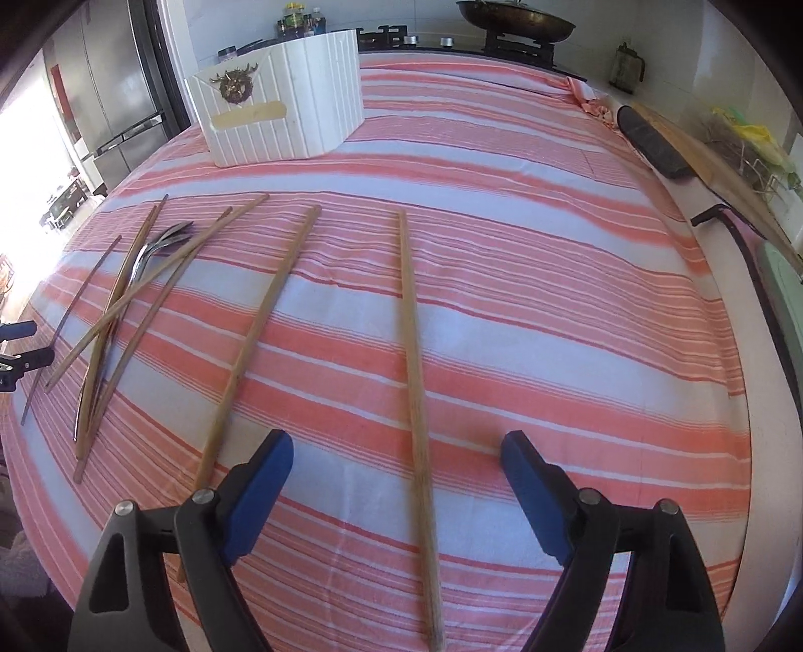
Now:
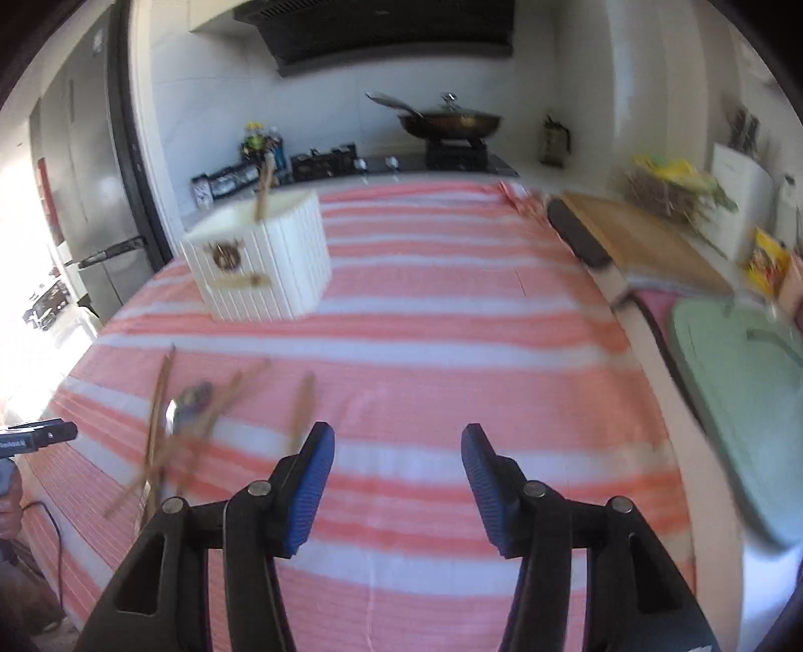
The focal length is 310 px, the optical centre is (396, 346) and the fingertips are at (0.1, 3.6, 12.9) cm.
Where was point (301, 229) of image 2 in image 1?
[331, 59]
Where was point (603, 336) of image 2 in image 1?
[681, 247]
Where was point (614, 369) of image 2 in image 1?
[692, 284]
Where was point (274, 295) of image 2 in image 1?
[288, 129]
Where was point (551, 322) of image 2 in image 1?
[622, 210]
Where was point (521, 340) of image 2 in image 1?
[589, 215]
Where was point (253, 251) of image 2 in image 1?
[268, 76]
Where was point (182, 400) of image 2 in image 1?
[156, 242]
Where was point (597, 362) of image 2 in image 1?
[675, 268]
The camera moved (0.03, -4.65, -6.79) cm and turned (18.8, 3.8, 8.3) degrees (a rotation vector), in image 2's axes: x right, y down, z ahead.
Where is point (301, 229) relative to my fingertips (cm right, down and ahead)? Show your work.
Same point in image 1: (331, 59)
Lens distortion: too large to triangulate
Depth by eye ≈ 31.2 cm
Right of the camera ≈ -10.4 cm
Down from the camera ≈ -12.9 cm
Offset = (right, down, depth) − fingertips = (-10.4, -12.9, 31.2) − (0.1, 3.6, 12.9) = (-10.5, -16.5, 18.3) cm
Would the fingertips close on that exact spot? no
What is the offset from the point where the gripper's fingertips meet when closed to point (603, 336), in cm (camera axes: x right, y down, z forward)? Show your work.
Same point in image 1: (681, 247)
Lens distortion: too large to triangulate
Depth by eye ≈ 27.6 cm
Right of the camera ≈ 22.1 cm
Down from the camera ≈ -1.1 cm
Offset = (right, down, depth) − fingertips = (22.1, -1.1, 27.6) − (0.1, 3.6, 12.9) = (22.0, -4.7, 14.7) cm
Would the fingertips close on that exact spot? no
